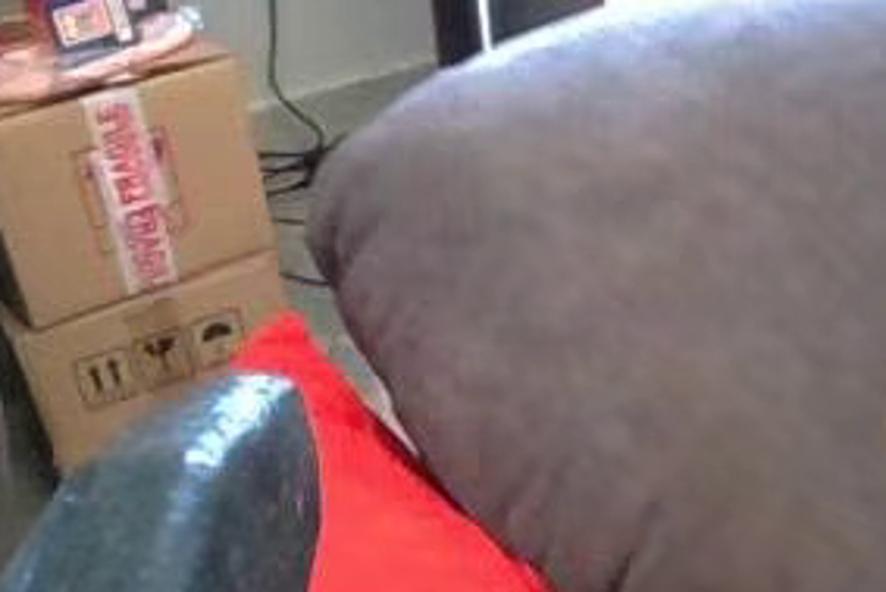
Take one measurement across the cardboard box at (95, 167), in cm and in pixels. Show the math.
Actual span: about 16.4 cm
Endpoints: (79, 97), (125, 295)
Apparent span = sqrt((125 - 79)^2 + (295 - 97)^2) = 203 px
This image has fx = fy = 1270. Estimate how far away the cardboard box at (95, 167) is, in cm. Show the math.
Distance from the camera = focal length * actual span / apparent span = 1270 * 16.4 / 203 = 102.6 cm
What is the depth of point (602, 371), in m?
0.351
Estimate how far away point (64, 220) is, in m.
1.015
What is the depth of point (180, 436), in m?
0.077
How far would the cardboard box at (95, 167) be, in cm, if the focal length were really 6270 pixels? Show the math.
Distance from the camera = focal length * actual span / apparent span = 6270 * 16.4 / 203 = 506.5 cm
